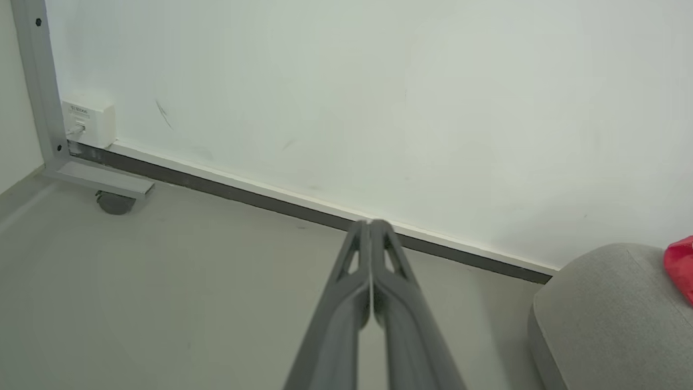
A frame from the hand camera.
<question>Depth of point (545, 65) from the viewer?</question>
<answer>about 59.9 centimetres</answer>
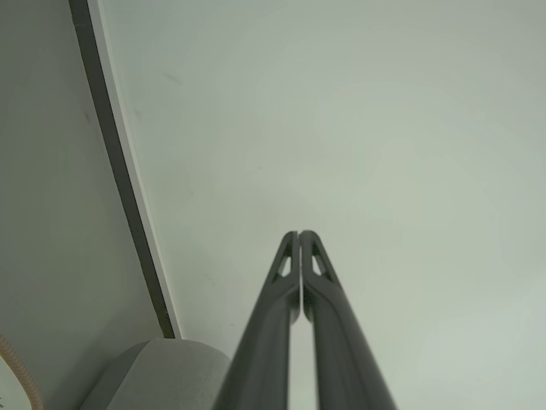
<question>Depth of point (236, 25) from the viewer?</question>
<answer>about 57.4 centimetres</answer>
